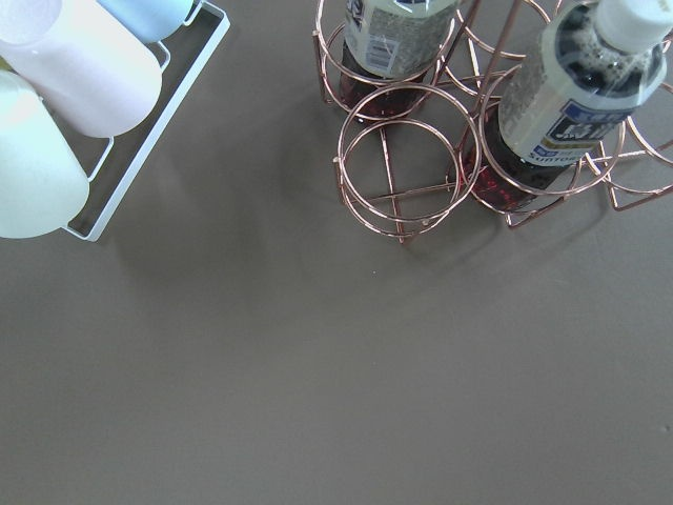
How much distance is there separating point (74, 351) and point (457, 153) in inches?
13.76

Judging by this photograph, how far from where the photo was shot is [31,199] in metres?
0.301

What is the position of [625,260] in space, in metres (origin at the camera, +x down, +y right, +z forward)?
(0.004, 0.234, 0.396)

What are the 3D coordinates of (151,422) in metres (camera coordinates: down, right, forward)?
(0.137, -0.151, 0.400)

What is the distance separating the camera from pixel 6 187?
0.288m

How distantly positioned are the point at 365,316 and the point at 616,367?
0.666 feet

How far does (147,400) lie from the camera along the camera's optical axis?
1.319ft

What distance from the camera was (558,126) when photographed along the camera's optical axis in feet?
0.824

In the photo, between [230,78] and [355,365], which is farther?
[230,78]

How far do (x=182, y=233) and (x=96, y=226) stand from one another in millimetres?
70

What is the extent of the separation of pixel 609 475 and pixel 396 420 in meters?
0.169

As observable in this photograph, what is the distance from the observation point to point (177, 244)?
0.415 meters

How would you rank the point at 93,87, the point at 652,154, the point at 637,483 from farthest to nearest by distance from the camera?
the point at 652,154
the point at 637,483
the point at 93,87

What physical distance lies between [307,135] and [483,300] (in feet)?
0.663

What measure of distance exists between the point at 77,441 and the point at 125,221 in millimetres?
186

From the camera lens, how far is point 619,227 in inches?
15.73

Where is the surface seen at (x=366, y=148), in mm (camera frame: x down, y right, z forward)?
(-91, 25, 417)

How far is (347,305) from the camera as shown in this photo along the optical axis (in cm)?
40.3

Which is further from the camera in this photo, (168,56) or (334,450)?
(168,56)

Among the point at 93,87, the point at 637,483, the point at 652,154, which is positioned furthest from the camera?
the point at 652,154

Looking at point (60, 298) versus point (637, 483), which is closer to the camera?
point (637, 483)

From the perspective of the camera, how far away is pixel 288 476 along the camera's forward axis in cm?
39.0

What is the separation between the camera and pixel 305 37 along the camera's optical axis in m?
0.430
